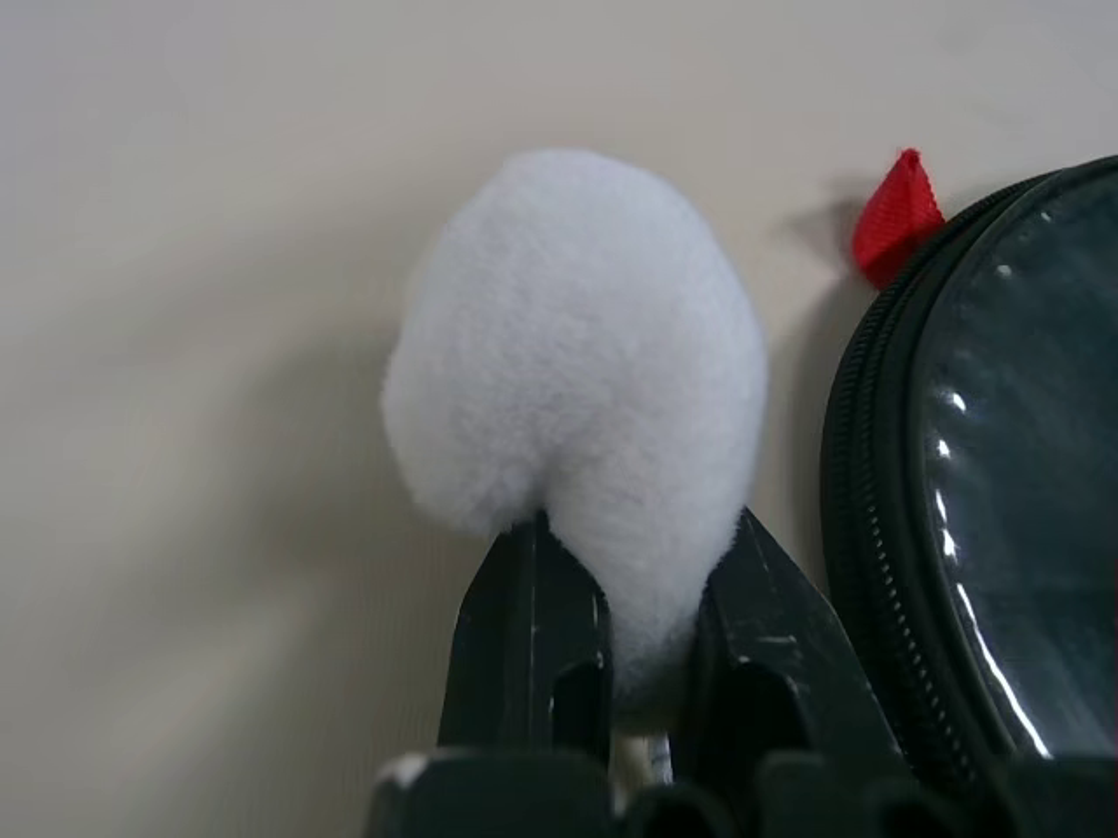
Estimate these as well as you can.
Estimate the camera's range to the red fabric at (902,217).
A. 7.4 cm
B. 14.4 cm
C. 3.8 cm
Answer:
B
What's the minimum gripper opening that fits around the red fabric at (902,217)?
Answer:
2.2 cm
